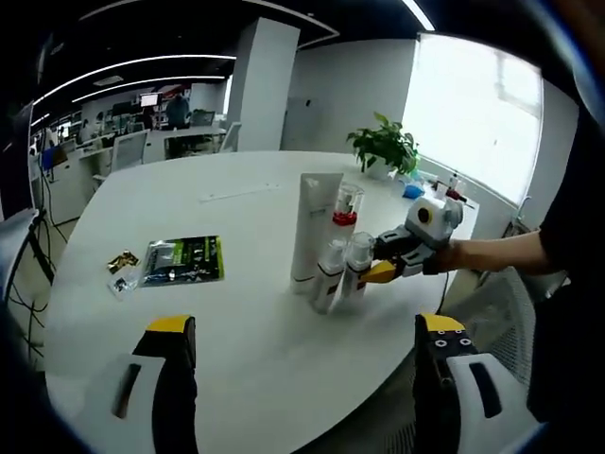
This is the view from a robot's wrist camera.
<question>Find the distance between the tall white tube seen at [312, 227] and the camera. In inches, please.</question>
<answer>9.5</answer>
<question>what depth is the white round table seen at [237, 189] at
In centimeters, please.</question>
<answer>60.8</answer>
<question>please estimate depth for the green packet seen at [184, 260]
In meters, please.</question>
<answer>0.310</answer>
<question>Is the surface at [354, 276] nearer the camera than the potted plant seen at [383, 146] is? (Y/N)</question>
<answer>Y.</answer>
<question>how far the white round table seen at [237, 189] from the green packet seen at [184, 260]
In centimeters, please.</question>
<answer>34.8</answer>
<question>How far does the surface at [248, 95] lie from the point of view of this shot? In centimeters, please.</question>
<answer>236.6</answer>
